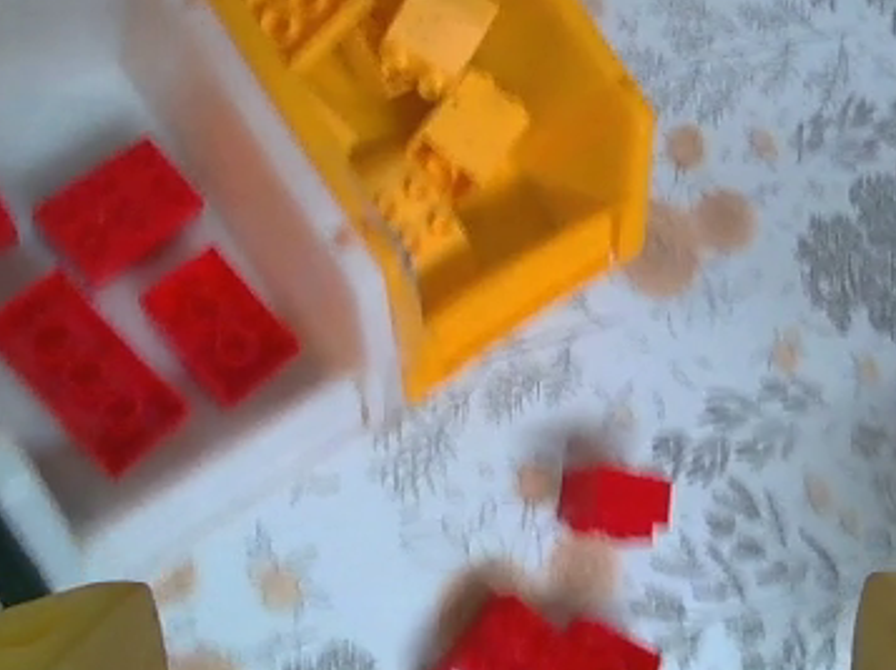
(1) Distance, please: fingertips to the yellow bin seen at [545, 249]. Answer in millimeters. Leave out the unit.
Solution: 271
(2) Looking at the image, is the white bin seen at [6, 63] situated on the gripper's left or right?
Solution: left
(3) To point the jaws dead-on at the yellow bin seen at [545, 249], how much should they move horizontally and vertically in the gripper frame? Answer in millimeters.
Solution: right 18 / down 82
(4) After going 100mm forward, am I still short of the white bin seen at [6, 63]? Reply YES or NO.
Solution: YES
